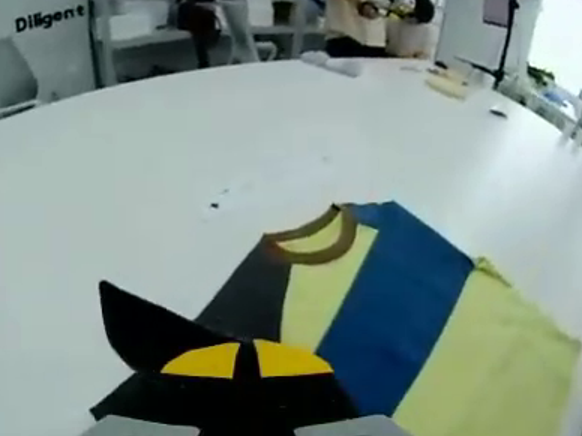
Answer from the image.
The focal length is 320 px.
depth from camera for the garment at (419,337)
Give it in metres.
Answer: approx. 0.295 meters
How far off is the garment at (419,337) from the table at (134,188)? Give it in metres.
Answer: approx. 0.408 meters
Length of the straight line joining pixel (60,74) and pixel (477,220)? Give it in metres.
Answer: approx. 2.507 meters
